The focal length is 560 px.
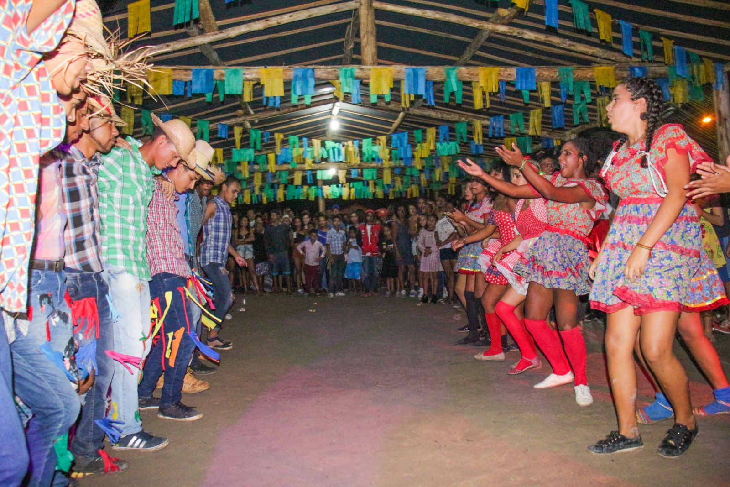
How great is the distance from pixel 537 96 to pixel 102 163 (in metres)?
9.87

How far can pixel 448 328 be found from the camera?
689 centimetres

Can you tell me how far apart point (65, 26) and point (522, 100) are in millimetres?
11010

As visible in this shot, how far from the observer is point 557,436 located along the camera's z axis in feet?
9.86

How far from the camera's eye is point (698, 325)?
119 inches

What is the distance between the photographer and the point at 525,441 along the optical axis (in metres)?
2.95

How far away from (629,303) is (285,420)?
208 cm

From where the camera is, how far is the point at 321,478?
2559 millimetres

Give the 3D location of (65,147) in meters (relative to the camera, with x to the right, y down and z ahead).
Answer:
(-1.35, -0.43, 2.51)

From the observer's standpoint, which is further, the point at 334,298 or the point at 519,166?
the point at 334,298

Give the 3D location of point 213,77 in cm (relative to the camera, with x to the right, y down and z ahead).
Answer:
(-211, -232, 781)

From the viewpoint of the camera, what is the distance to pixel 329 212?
1691cm

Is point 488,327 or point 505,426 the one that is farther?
point 488,327

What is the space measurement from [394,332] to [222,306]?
2.12 meters

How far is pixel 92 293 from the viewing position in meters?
2.59

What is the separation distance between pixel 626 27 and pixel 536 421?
5925 millimetres

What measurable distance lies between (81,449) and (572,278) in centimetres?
308

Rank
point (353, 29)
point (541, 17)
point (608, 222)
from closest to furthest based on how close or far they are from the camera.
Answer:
point (608, 222) → point (541, 17) → point (353, 29)

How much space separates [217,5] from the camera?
718cm

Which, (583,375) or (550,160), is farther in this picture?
(550,160)

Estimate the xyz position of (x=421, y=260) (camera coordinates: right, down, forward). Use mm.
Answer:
(1068, 329, 10586)

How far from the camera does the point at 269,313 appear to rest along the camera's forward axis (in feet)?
30.1

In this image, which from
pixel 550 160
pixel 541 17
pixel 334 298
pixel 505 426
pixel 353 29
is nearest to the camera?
pixel 505 426
